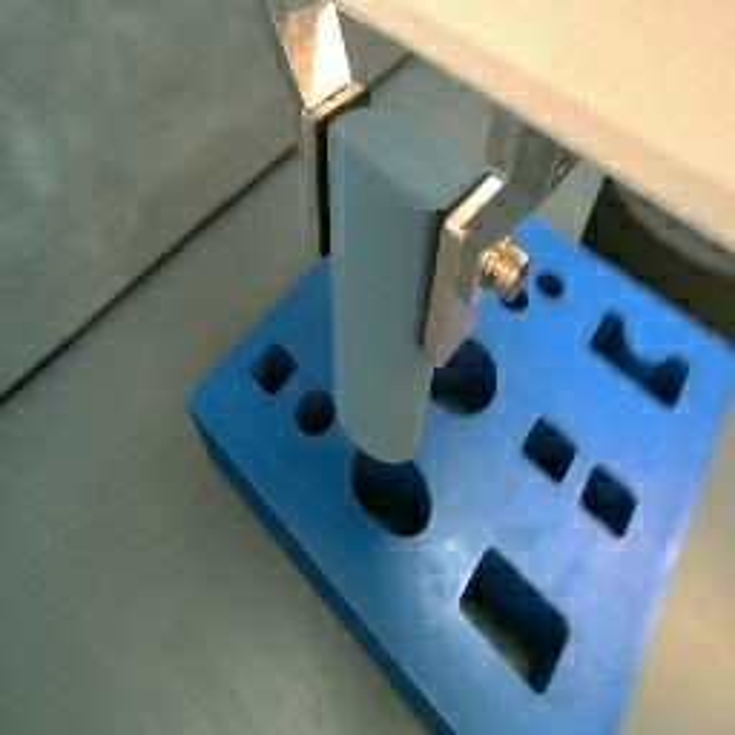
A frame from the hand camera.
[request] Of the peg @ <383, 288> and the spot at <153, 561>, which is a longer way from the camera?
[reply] The spot at <153, 561> is deeper.
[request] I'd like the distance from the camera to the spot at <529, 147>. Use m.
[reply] Depth: 0.098m.
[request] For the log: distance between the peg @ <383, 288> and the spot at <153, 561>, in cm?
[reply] Straight line: 20.8cm.
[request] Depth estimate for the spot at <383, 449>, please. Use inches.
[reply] Looks like 6.9in.
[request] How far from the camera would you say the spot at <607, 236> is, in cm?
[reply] I'd estimate 32.3cm.
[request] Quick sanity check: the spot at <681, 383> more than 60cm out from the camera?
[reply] no
